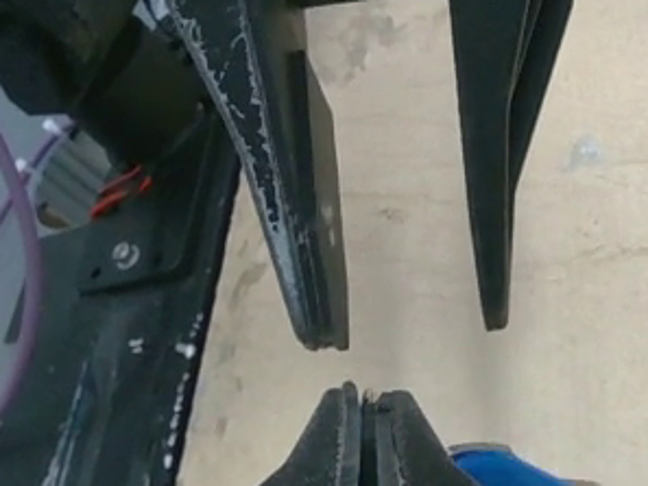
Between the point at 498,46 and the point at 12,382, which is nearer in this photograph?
the point at 498,46

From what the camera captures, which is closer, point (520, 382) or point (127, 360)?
point (520, 382)

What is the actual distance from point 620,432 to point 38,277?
330 millimetres

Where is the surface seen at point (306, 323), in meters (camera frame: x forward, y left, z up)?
(0.170, 0.003, -0.014)

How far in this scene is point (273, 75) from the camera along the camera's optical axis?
15.9cm

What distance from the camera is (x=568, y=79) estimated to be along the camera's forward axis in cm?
40.3

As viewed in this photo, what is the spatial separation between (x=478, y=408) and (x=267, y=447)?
9.2 centimetres

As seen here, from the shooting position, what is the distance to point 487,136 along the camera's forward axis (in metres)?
0.155

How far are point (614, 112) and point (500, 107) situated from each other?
247 millimetres

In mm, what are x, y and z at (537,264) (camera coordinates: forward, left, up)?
(362, -83, -8)

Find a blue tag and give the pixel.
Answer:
[511,478]

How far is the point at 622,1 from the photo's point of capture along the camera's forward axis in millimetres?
409

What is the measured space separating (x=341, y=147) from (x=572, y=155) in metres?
0.123

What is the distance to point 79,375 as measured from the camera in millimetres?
465

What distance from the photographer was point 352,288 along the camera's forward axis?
407 millimetres

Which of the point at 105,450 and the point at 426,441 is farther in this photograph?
the point at 105,450

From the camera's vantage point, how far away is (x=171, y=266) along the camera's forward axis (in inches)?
18.28

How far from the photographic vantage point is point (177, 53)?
504 mm
